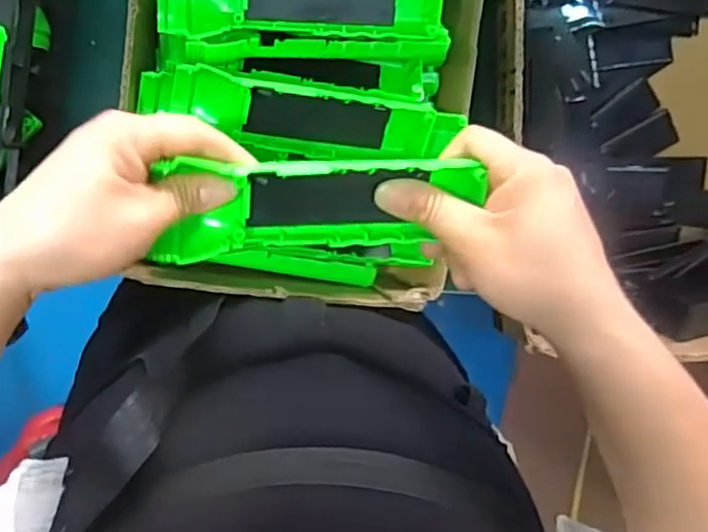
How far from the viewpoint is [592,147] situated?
0.527 meters

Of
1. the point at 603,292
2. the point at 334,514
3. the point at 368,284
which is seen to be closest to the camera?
the point at 334,514

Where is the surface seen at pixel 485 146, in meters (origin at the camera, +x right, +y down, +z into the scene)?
(0.062, -0.058, 0.320)

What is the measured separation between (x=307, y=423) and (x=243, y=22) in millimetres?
224

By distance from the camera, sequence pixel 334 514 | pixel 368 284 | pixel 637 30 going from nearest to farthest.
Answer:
pixel 334 514
pixel 368 284
pixel 637 30

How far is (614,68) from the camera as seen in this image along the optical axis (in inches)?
20.34

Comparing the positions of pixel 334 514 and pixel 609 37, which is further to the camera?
pixel 609 37

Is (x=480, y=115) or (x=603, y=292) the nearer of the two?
(x=603, y=292)

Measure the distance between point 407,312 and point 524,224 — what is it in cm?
15.6

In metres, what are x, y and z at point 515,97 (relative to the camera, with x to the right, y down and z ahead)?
(0.106, -0.113, 0.447)

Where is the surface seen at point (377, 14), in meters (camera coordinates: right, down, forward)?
(0.014, -0.153, 0.392)

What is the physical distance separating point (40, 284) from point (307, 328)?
16.1 cm

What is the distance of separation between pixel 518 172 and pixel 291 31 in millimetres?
163

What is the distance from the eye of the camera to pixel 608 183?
1.739ft

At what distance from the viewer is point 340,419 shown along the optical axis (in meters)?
0.320

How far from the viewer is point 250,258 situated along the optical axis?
1.451 feet

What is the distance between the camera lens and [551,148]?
1.709 feet

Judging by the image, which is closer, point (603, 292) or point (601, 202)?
point (603, 292)

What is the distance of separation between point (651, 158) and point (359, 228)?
31.4cm

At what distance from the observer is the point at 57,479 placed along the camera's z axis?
1.043ft

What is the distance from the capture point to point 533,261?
0.993 ft

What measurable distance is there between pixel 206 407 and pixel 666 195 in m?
0.410

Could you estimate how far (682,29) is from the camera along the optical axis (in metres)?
0.531
